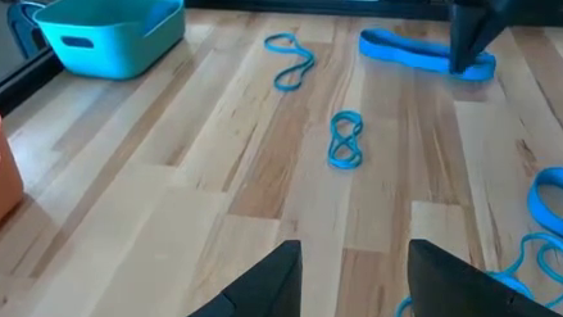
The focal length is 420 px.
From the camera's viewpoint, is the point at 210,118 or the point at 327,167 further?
the point at 210,118

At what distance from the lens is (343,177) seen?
0.31m

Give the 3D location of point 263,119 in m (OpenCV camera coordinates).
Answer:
(-0.015, -0.034, 0.376)

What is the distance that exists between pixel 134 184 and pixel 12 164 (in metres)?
0.08

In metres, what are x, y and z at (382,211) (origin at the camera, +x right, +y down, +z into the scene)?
(0.070, 0.036, 0.279)

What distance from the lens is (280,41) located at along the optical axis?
506mm

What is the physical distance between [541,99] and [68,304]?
41.9 centimetres

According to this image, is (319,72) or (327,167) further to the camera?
(319,72)

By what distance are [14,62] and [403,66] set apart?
2.68 metres

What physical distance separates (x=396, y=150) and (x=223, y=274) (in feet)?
0.56

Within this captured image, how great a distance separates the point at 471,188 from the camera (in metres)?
0.29

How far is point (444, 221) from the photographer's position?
0.27 metres

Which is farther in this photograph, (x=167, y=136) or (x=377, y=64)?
(x=377, y=64)

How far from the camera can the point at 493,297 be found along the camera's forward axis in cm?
6.8

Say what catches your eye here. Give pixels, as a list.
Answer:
- wide blue band (420, 53)

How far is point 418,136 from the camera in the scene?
34.4cm

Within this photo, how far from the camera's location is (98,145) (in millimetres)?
359

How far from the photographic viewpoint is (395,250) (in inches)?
9.94
